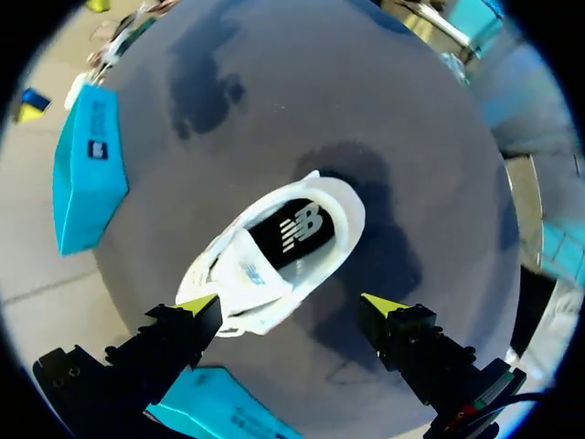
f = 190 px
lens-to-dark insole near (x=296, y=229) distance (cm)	19.8
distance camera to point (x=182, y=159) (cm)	25.8
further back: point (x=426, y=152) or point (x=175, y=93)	point (x=175, y=93)
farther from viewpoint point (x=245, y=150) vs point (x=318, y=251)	point (x=245, y=150)
